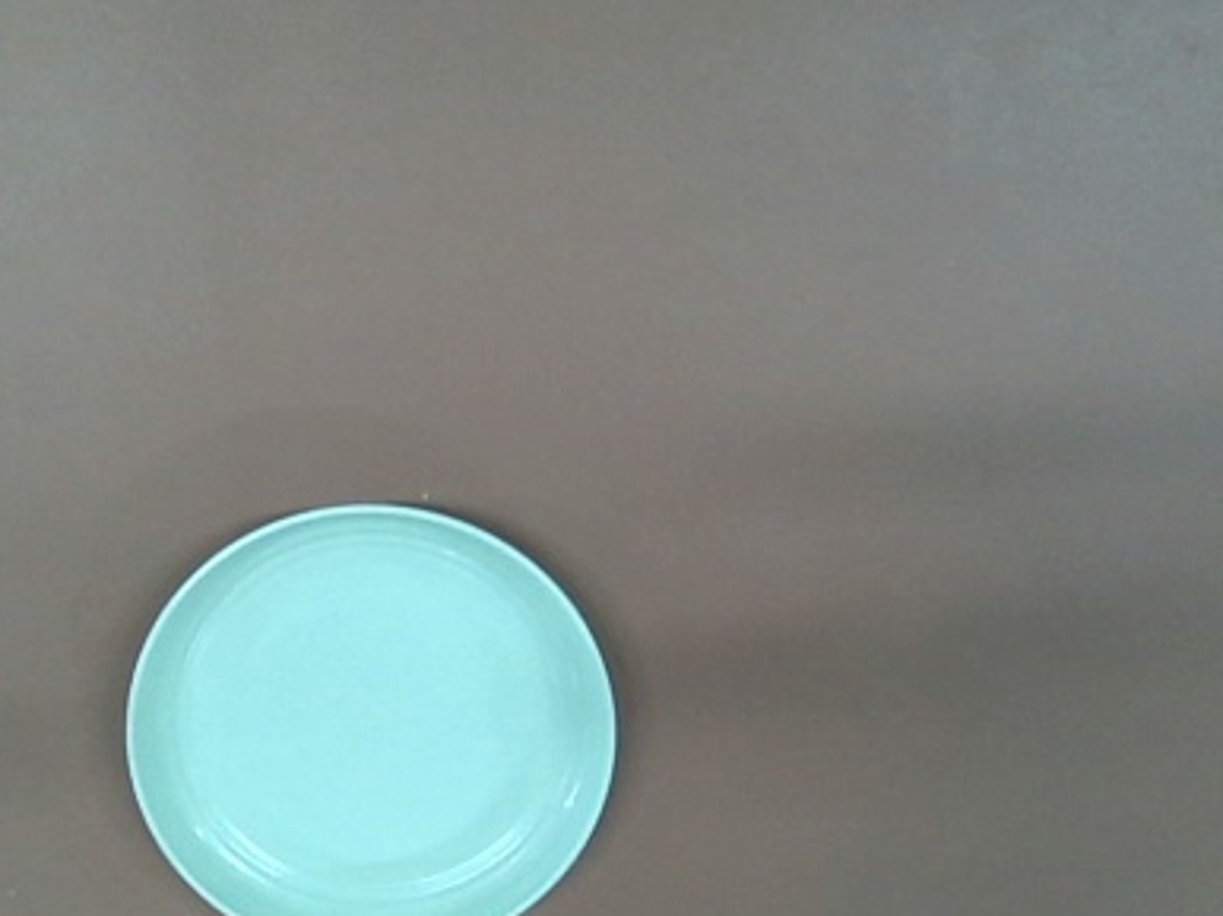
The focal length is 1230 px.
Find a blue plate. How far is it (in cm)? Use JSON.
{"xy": [375, 721], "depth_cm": 50.8}
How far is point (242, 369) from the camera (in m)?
0.480
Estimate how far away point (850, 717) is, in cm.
51.5
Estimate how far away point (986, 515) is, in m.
0.496
